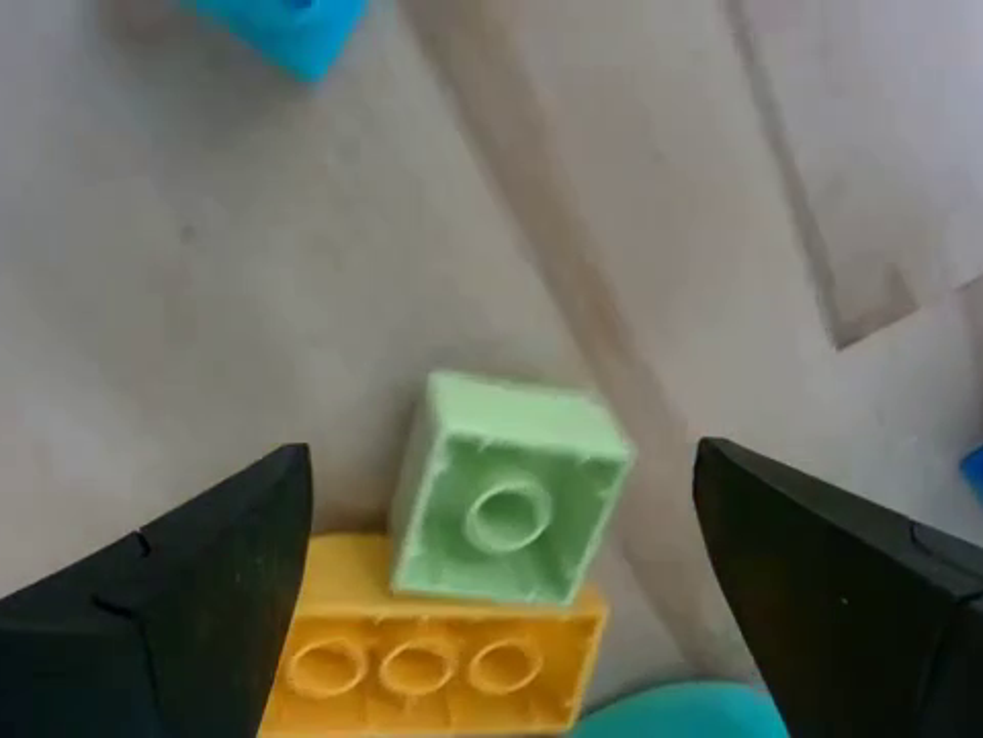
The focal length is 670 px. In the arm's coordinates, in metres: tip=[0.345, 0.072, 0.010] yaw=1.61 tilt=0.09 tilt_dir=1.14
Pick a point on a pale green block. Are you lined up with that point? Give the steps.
Pale green block: at (510, 493)
Spot straight below the gripper: (519, 480)
Gap right in the image ≈ -0.002 m
Gap up in the image ≈ -0.003 m
Image right, in the arm's axes = (cos(yaw), sin(yaw)) = (cos(1.61), sin(1.61)) = (-0.039, 0.999)
Image up, in the arm's axes = (-sin(yaw), cos(yaw)) = (-0.999, -0.039)
Move = gap right * image right + gap up * image up = -0.002 * (-0.039, 0.999) + (-0.003) * (-0.999, -0.039) = (0.003, -0.002) m
Goal = tip + move = (0.345, 0.072) + (0.003, -0.002) = (0.348, 0.070) m
Distance to move = sqrt(0.003^2 + (-0.002)^2) = 0.004 m
Lined up (within 0.02 m)? 0.004 < 0.02, so yes
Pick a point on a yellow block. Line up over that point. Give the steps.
Yellow block: at (441, 661)
Spot straight below the gripper: (519, 480)
Gap right in the image ≈ -0.013 m
Gap up in the image ≈ -0.037 m
Image right, in the arm's axes = (cos(yaw), sin(yaw)) = (cos(1.61), sin(1.61)) = (-0.039, 0.999)
Image up, in the arm's axes = (-sin(yaw), cos(yaw)) = (-0.999, -0.039)
Move = gap right * image right + gap up * image up = -0.013 * (-0.039, 0.999) + (-0.037) * (-0.999, -0.039) = (0.037, -0.012) m
Goal = tip + move = (0.345, 0.072) + (0.037, -0.012) = (0.382, 0.060) m
Distance to move = sqrt(0.037^2 + (-0.012)^2) = 0.039 m
Lined up already (within 0.02 m)? 0.039 >= 0.02, so no
